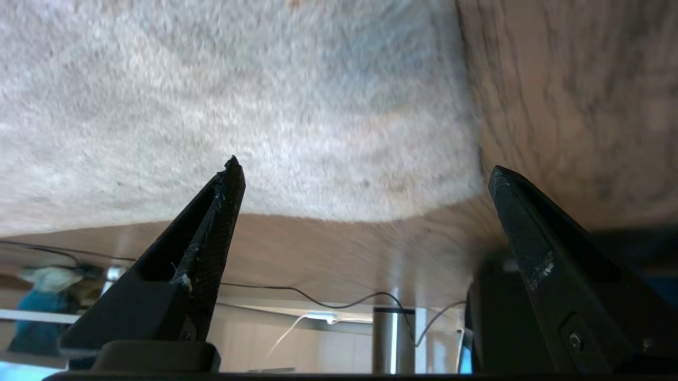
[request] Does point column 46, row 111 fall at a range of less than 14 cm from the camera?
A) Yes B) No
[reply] B)
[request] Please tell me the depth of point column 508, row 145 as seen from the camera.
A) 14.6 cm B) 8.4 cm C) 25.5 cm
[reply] C)
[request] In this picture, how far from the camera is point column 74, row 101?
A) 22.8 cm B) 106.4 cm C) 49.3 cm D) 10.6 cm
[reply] A)
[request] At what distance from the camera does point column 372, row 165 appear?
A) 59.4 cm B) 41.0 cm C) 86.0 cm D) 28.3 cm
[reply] D)
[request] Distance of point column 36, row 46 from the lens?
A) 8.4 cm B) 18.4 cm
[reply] B)
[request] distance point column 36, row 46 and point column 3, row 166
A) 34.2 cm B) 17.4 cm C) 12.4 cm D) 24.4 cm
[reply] D)
